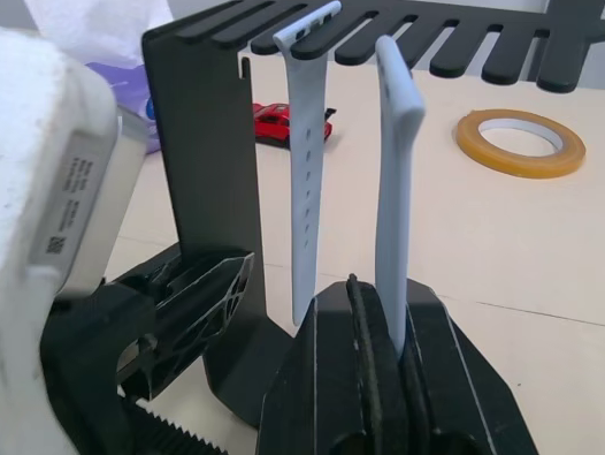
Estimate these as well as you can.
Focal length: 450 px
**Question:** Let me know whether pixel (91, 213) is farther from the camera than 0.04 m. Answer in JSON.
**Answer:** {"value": true}

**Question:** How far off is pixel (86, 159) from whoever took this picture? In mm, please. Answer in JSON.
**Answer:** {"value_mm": 78}

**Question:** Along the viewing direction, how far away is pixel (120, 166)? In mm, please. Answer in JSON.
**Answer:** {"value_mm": 88}

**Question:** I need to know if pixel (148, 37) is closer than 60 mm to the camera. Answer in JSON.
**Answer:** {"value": false}

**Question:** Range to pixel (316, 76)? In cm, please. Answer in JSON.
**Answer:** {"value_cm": 10.5}

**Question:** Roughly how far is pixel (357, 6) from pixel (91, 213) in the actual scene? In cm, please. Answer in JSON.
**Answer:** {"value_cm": 7.3}

